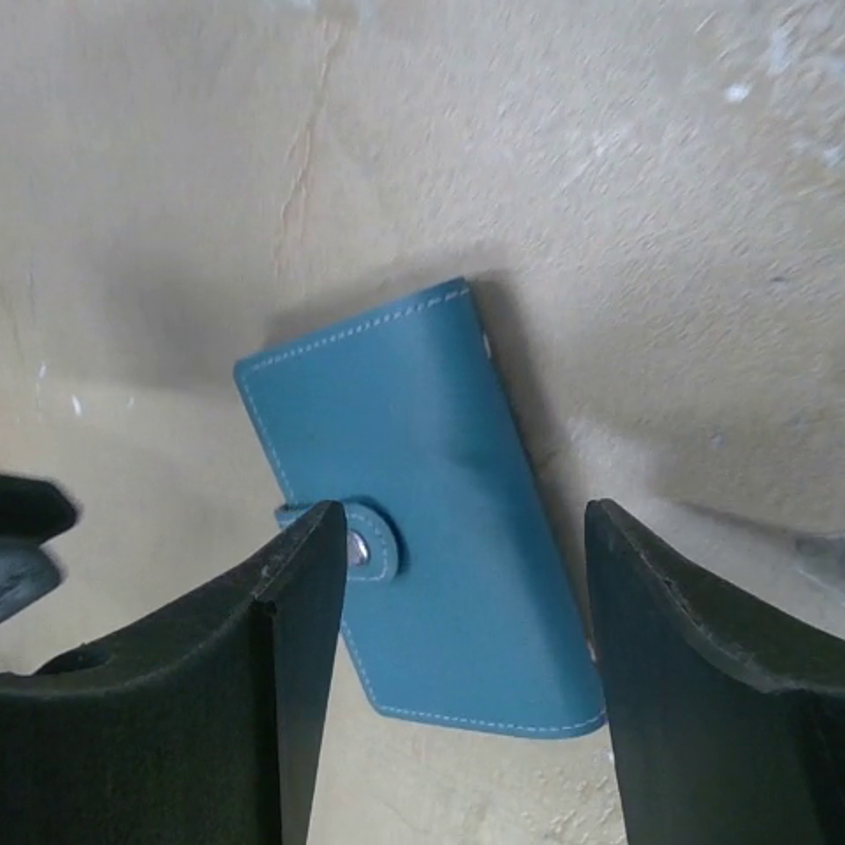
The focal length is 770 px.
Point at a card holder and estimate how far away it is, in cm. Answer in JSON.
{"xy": [377, 409], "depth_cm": 17.1}
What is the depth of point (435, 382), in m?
0.16
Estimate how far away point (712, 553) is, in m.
0.15
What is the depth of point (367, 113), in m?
0.16
